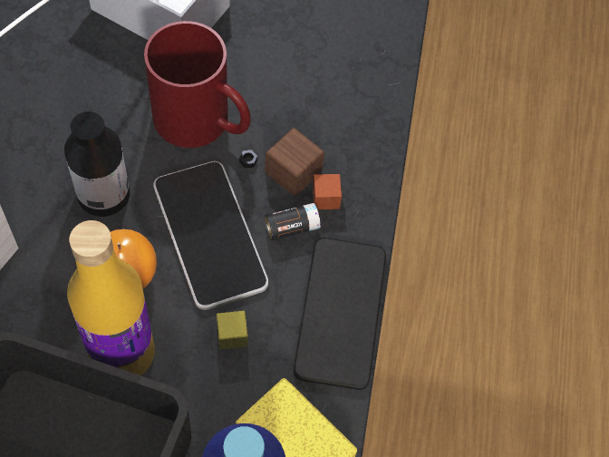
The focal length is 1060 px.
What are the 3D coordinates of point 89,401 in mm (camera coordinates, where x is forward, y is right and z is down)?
(962, -194, 156)

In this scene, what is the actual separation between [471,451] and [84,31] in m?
0.956

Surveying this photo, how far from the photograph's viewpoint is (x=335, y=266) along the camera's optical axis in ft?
3.385

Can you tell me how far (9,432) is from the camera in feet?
3.102

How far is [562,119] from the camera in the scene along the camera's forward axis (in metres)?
2.036

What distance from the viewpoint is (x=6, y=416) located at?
952 mm

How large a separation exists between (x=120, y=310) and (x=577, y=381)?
1136 millimetres

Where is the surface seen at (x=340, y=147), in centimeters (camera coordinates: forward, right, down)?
(110.5, 3.7, -8.5)

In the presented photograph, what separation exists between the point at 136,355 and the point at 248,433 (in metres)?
0.186

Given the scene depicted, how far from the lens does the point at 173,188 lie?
3.486 feet

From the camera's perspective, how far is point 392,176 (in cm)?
109.2

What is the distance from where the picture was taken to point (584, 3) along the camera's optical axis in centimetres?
217.3

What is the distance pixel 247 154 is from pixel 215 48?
114mm

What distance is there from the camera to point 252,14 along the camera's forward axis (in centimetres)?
118.0

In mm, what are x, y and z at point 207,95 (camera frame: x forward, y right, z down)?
(1023, -93, -128)

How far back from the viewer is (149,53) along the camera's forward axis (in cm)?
103.0

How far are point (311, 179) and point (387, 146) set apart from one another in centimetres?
9.3
